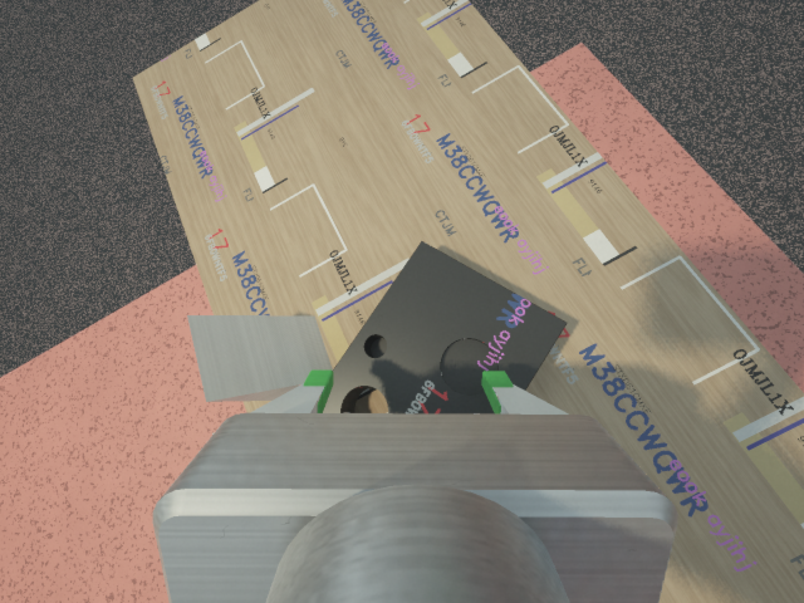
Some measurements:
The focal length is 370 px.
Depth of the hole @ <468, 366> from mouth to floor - 0.4 cm
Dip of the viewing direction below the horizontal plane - 72°
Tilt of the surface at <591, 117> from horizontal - 0°
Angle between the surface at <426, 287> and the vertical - 90°
